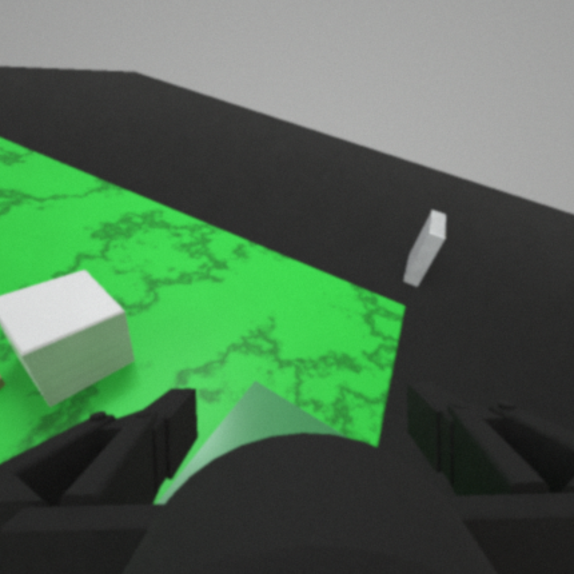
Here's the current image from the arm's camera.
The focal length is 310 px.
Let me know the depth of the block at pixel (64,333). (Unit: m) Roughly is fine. 0.2 m, roughly.
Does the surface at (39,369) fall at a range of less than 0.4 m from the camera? Yes.
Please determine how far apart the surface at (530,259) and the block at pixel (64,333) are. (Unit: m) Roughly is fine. 2.9 m or so.
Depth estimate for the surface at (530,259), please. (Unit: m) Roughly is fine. I'd say 2.2 m.
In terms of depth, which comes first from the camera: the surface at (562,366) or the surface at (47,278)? The surface at (47,278) is in front.
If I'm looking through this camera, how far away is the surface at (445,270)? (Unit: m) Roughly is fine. Its depth is about 1.9 m.
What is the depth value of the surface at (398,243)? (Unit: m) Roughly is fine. Looks like 2.0 m.
